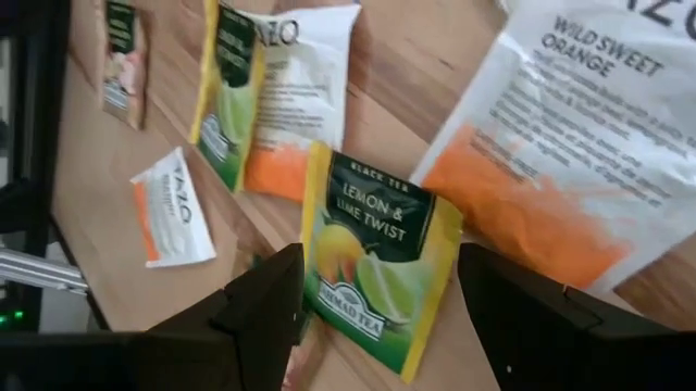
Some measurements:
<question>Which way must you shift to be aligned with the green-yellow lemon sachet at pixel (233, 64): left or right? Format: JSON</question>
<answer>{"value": "left"}</answer>
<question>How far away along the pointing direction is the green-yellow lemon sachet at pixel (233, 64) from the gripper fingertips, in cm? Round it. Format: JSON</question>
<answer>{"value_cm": 8}</answer>
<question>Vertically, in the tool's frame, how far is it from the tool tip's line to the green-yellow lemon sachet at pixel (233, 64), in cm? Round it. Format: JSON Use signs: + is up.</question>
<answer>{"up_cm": 6}</answer>
